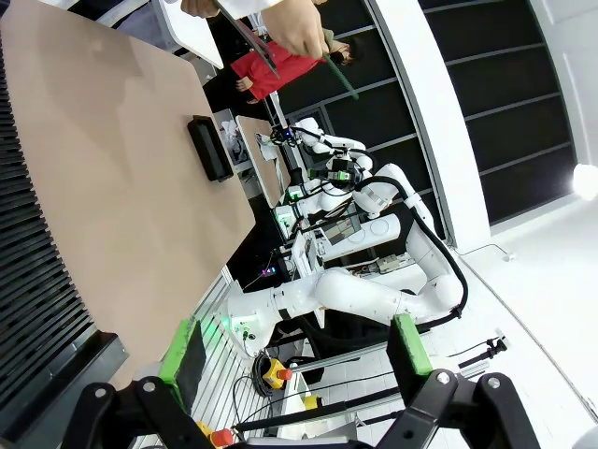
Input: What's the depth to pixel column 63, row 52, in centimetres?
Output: 38.6
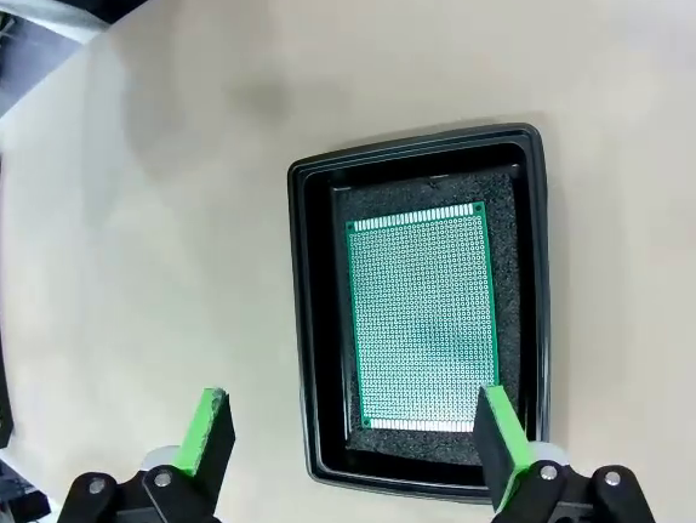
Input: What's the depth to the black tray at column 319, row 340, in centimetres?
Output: 24.2
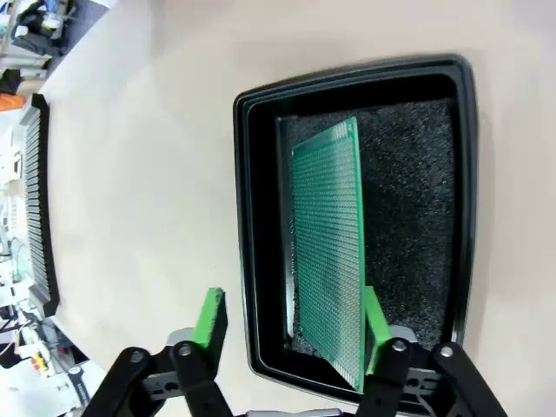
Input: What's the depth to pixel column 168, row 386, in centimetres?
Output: 10.4
